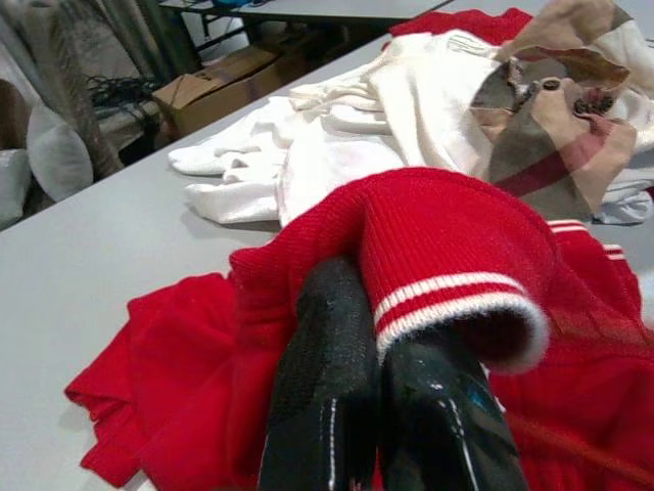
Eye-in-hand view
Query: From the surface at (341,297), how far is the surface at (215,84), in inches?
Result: About 53.9in
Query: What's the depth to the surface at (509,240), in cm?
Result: About 8.4cm
